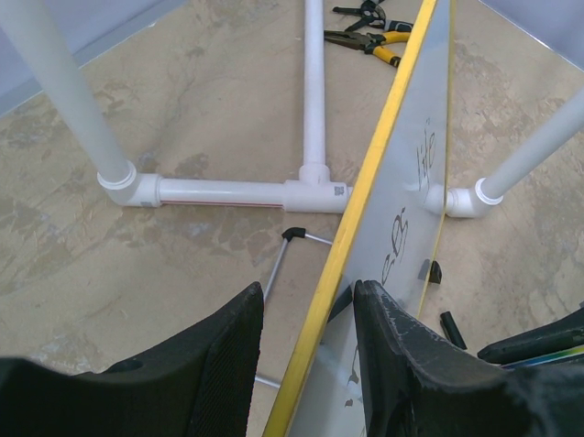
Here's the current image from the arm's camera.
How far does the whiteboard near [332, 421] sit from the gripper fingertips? Around 5.9 cm to the whiteboard near [332, 421].
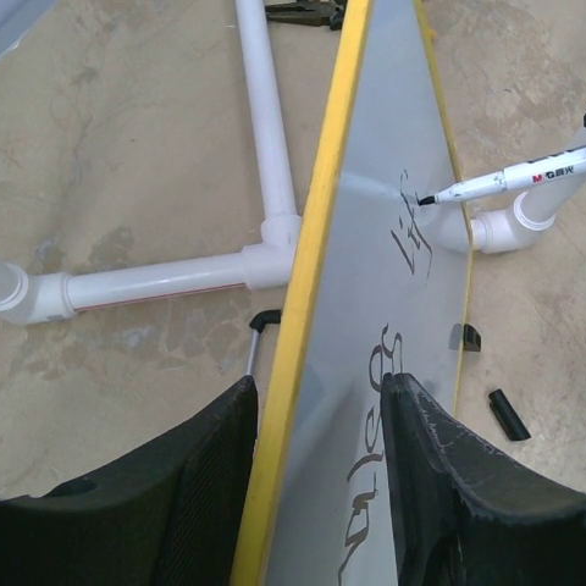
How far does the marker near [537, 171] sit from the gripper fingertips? Around 11.6 cm to the marker near [537, 171].
